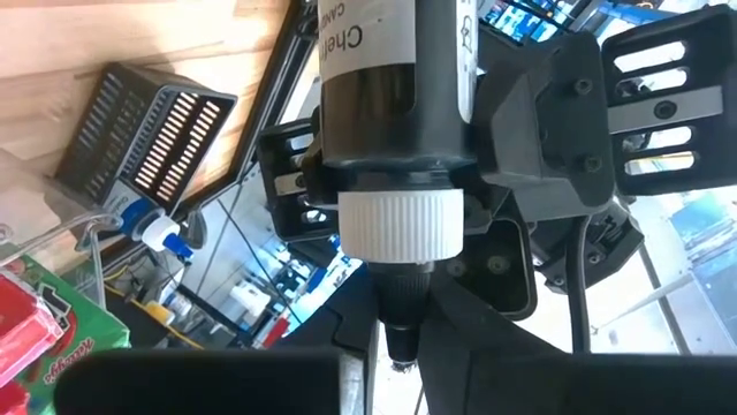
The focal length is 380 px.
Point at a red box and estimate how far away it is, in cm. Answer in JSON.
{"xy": [31, 332], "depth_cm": 18.2}
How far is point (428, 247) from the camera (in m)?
0.087
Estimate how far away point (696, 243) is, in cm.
285.0
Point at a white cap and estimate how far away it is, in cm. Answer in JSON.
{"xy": [400, 225], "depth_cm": 8.5}
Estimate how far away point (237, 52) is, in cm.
40.9
